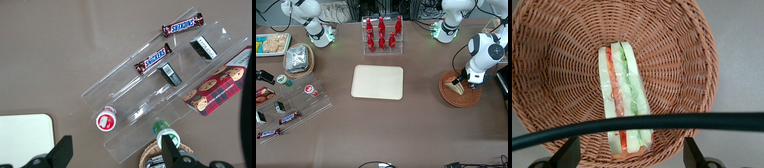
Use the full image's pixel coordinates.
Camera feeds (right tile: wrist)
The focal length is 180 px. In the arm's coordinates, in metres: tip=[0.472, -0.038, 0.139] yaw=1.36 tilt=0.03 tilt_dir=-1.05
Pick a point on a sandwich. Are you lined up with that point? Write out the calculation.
Sandwich: at (623, 103)
Where the gripper would land: (634, 131)
Offset right in the picture ≈ -0.014 m
Offset up in the picture ≈ 0.022 m
Picture right, in the arm's axes = (cos(yaw), sin(yaw)) = (cos(1.36), sin(1.36)) = (0.209, 0.978)
Picture up, in the arm's axes = (-sin(yaw), cos(yaw)) = (-0.978, 0.209)
Move = offset right × picture right + offset up × picture up = -0.014 × (0.209, 0.978) + 0.022 × (-0.978, 0.209) = (-0.024, -0.009) m
Goal = tip + move = (0.472, -0.038) + (-0.024, -0.009) = (0.448, -0.047) m
Length of the move = √((-0.024)² + (-0.009)²) = 0.026 m
Lined up (within 0.02 m)? 0.026 ≥ 0.02, so no
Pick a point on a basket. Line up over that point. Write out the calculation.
Basket: at (554, 40)
Where the gripper would land: (634, 131)
Offset right in the picture ≈ -0.129 m
Offset up in the picture ≈ 0.098 m
Picture right, in the arm's axes = (cos(yaw), sin(yaw)) = (cos(1.36), sin(1.36)) = (0.209, 0.978)
Picture up, in the arm's axes = (-sin(yaw), cos(yaw)) = (-0.978, 0.209)
Move = offset right × picture right + offset up × picture up = -0.129 × (0.209, 0.978) + 0.098 × (-0.978, 0.209) = (-0.123, -0.106) m
Goal = tip + move = (0.472, -0.038) + (-0.123, -0.106) = (0.349, -0.144) m
Length of the move = √((-0.123)² + (-0.106)²) = 0.162 m
Already lined up (within 0.02 m)? 0.162 ≥ 0.02, so no
